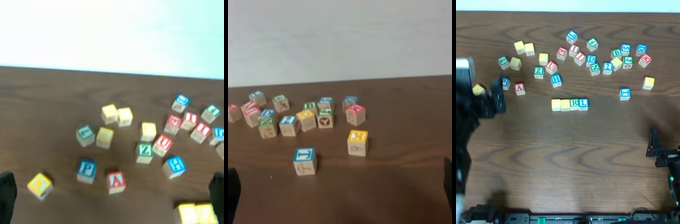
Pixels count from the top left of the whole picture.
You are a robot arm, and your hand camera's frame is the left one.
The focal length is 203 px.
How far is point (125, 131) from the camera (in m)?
0.476
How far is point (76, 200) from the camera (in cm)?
37.1
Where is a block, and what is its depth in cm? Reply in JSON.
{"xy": [115, 180], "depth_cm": 36.9}
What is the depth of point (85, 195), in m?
0.377
